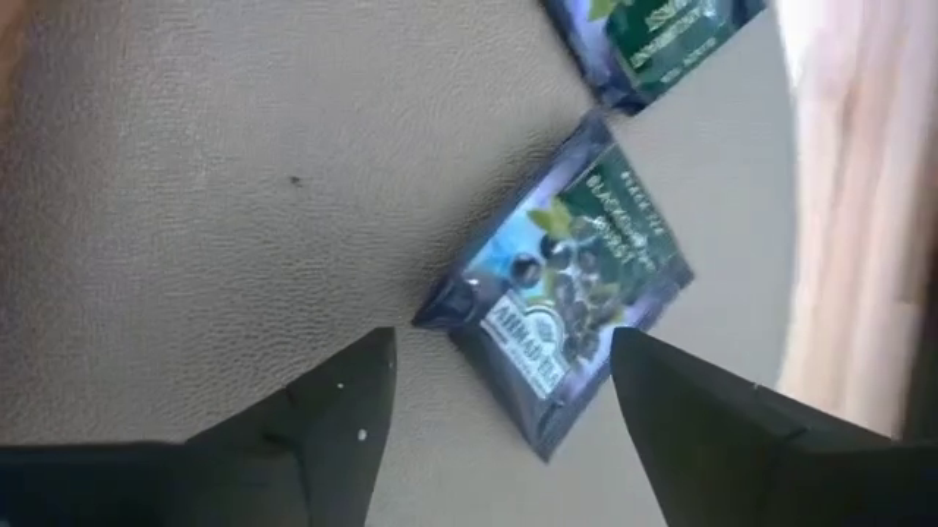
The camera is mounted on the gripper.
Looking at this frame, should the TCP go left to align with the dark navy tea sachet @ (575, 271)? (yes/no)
no
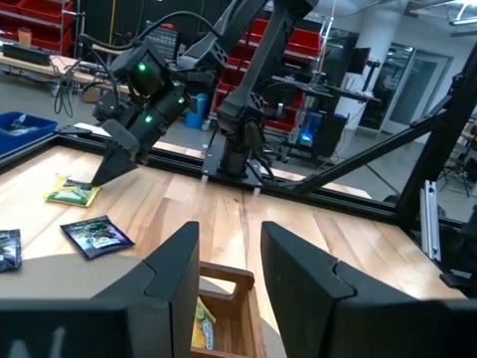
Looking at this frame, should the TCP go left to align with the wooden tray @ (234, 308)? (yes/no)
no
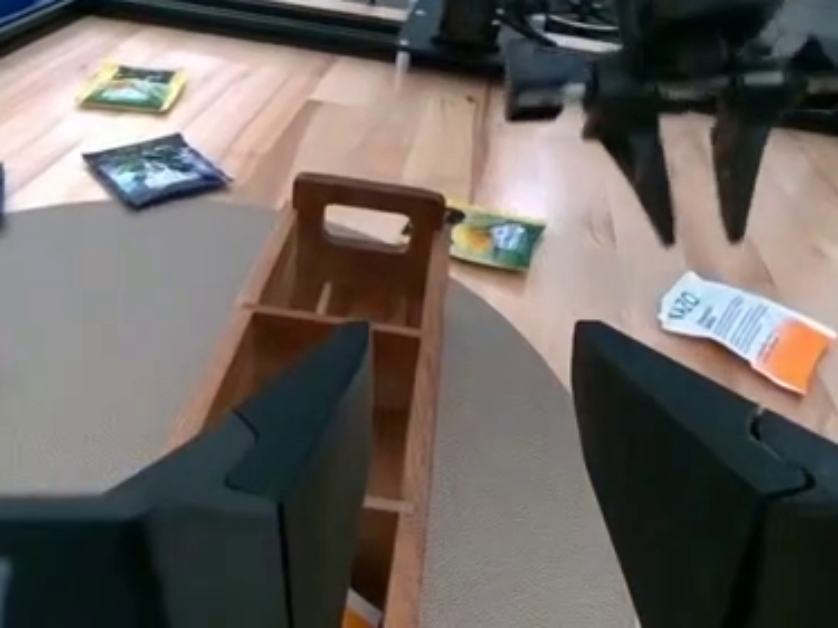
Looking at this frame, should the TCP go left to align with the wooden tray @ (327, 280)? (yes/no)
yes
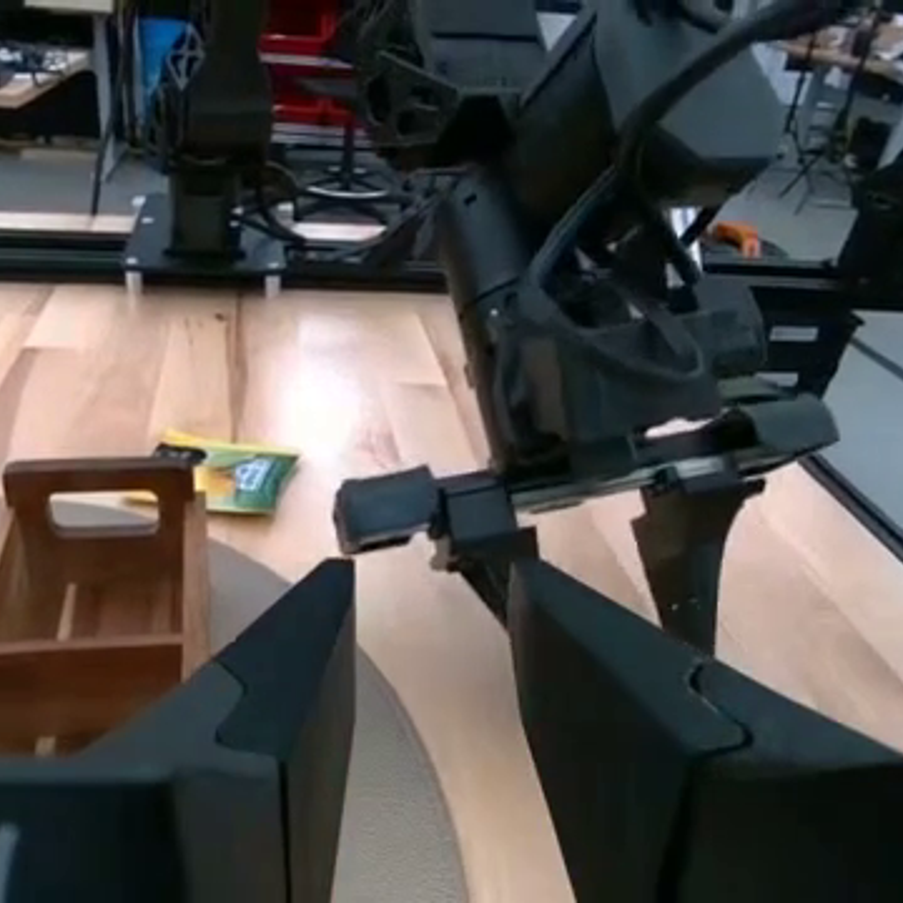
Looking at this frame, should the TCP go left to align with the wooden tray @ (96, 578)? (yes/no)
yes
